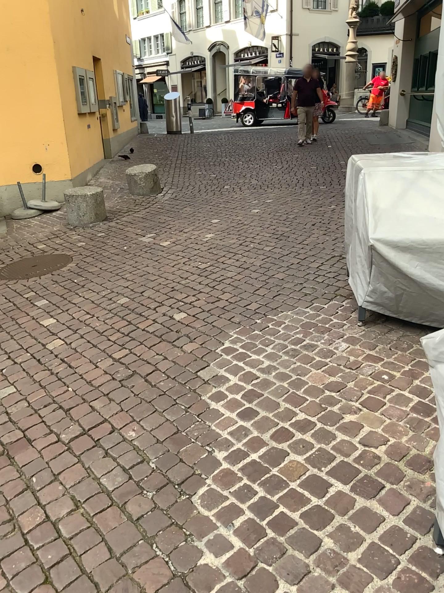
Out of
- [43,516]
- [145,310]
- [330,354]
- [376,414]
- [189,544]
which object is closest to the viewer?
[189,544]

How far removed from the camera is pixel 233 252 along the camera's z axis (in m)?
4.64

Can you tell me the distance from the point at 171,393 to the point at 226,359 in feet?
1.38

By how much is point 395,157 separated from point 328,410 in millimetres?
1557

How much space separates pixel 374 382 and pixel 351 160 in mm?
1296

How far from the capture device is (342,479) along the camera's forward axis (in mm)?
1899

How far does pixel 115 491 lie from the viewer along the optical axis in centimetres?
199

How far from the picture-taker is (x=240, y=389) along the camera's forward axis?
2.56 meters

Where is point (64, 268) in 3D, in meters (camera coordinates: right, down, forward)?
(-1.52, -0.21, 4.80)

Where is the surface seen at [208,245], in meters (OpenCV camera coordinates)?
(-0.13, -0.44, 4.92)

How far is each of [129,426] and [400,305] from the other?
1.64 m

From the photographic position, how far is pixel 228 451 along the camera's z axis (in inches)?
83.7

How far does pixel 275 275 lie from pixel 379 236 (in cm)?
145

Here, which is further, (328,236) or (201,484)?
(328,236)

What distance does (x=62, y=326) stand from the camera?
3.56 m

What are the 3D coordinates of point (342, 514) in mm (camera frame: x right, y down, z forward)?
(429, 792, 1747)

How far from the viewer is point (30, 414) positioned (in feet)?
8.44

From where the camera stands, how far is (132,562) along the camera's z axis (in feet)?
5.51

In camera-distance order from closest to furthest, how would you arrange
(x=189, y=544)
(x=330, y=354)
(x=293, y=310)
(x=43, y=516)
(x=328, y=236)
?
(x=189, y=544)
(x=43, y=516)
(x=330, y=354)
(x=293, y=310)
(x=328, y=236)

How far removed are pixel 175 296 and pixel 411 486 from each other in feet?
7.72

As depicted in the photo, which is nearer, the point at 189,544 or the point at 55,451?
the point at 189,544

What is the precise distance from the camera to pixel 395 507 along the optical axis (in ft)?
5.76

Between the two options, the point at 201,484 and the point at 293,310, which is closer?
the point at 201,484
